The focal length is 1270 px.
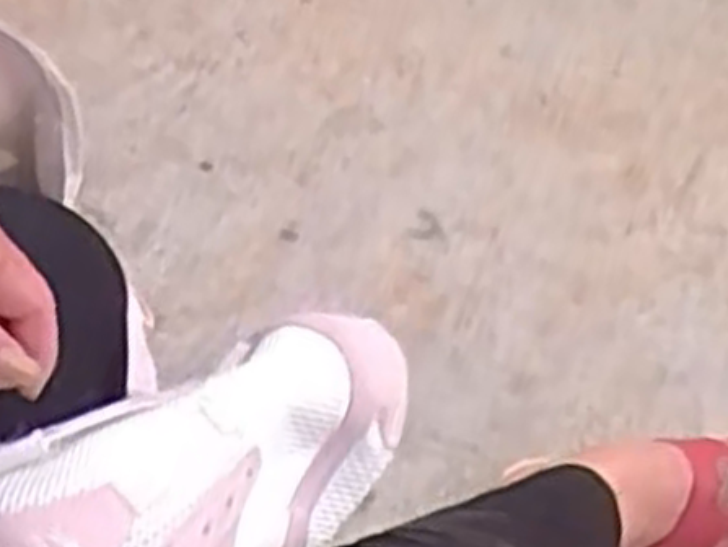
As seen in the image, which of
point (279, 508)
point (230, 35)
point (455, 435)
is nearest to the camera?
point (279, 508)

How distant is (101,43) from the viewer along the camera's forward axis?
1100 millimetres

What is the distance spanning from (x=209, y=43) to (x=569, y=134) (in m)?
0.33

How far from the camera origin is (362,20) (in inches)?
45.12

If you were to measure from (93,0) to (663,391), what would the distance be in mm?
590

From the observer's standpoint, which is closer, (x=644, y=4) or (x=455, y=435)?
(x=455, y=435)

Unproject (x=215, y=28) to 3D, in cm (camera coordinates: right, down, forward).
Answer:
(-13.3, -21.9, 113.2)

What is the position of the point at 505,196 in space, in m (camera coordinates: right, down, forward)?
(0.113, -0.062, 1.030)

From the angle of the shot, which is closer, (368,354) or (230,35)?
(368,354)

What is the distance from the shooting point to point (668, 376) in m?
0.98

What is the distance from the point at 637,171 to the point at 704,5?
251 millimetres

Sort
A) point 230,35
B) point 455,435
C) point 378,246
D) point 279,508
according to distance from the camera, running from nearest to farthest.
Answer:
point 279,508 → point 455,435 → point 378,246 → point 230,35

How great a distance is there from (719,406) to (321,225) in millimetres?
334

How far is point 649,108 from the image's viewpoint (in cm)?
112.8

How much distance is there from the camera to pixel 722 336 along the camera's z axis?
0.99 m

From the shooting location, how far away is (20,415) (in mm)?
452

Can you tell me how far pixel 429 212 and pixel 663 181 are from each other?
8.21 inches

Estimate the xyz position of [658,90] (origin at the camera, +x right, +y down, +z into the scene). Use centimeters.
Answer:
(25.9, -16.1, 114.3)

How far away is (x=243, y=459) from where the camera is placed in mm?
486

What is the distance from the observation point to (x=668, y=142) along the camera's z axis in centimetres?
111.0

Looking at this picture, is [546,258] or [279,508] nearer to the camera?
[279,508]

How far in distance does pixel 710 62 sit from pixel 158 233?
538 mm

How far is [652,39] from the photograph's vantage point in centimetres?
120.1
